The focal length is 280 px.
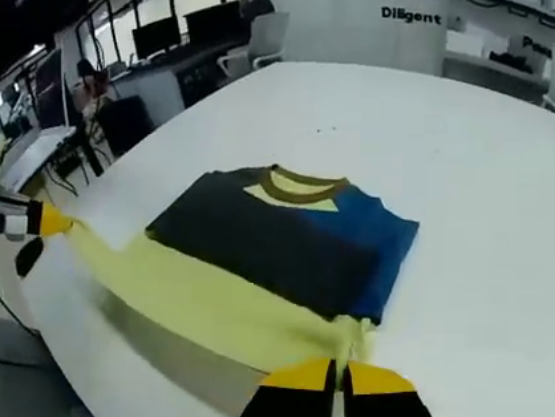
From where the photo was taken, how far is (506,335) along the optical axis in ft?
0.624

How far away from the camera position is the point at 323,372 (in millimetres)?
89

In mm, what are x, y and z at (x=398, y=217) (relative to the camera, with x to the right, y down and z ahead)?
(153, 10, 330)

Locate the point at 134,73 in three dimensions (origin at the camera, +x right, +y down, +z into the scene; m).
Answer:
(-1.316, -1.191, 2.048)

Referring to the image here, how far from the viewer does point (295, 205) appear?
38.2cm

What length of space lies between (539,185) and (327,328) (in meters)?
0.460

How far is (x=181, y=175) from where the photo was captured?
510 millimetres

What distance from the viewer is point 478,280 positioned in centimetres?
24.5

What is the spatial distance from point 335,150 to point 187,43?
3.541m

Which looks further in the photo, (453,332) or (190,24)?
(190,24)

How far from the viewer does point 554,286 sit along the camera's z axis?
205mm

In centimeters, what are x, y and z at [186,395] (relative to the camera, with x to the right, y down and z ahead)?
(-9.8, 17.5, 21.9)

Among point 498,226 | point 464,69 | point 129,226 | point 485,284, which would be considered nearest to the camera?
point 485,284

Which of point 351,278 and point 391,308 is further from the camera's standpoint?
point 351,278

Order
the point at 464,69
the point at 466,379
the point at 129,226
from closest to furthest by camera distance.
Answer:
the point at 466,379
the point at 129,226
the point at 464,69

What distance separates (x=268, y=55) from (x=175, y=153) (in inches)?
71.59

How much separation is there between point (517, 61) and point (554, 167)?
1691 mm

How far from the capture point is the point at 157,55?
2428mm

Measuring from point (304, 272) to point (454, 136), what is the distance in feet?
1.443

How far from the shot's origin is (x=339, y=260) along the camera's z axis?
0.982ft

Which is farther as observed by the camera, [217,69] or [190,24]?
[190,24]

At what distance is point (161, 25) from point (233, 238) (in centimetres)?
296.0

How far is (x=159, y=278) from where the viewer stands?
12.28 inches
